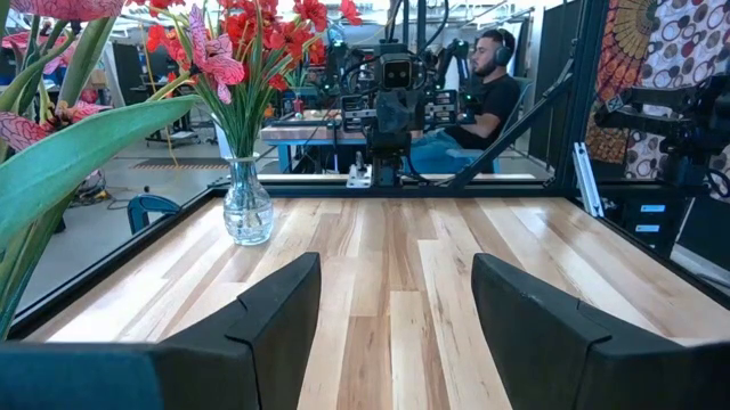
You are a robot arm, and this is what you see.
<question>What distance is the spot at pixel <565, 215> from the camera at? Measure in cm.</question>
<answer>65.3 cm.</answer>
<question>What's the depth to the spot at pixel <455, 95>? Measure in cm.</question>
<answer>58.0 cm.</answer>
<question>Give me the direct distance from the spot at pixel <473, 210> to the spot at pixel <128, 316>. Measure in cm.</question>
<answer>55.2 cm.</answer>
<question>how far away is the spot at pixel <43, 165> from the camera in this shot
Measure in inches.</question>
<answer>3.6 in.</answer>
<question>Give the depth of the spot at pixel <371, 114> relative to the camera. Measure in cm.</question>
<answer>58.6 cm.</answer>
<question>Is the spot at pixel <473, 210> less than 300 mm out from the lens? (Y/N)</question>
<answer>N.</answer>
